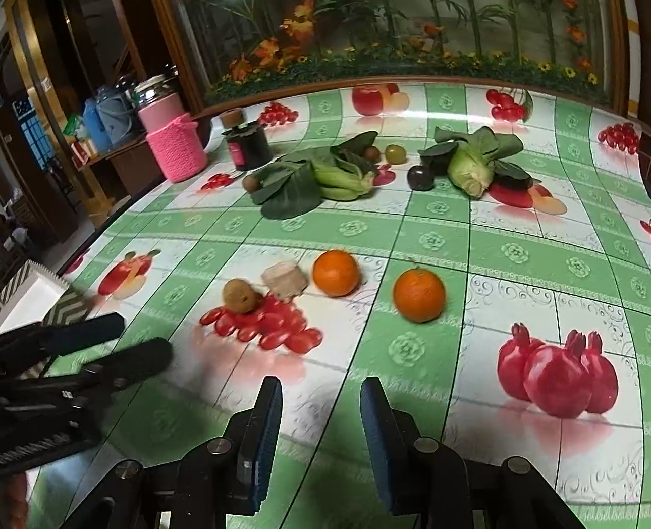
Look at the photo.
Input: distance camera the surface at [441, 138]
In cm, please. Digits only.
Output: 31
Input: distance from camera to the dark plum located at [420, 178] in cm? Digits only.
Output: 29
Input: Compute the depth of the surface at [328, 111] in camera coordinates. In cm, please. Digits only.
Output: 47
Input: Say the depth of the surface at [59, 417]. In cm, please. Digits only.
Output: 7
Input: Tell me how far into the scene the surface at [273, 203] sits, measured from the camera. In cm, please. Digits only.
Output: 31
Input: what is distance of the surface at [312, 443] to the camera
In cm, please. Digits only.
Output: 14
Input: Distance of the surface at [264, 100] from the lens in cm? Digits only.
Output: 114
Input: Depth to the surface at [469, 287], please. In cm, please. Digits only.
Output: 19
